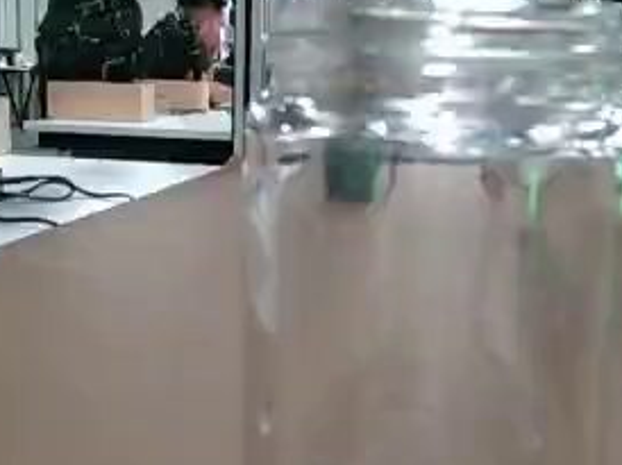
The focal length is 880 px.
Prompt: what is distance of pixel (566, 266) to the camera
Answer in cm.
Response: 10.8 cm

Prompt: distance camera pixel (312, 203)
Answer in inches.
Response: 4.3 in

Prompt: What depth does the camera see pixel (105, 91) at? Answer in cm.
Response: 241.0 cm

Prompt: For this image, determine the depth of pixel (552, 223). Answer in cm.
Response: 10.7 cm

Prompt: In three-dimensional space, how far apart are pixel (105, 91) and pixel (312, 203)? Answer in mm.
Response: 2391 mm

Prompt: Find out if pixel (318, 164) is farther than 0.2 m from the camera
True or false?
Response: false

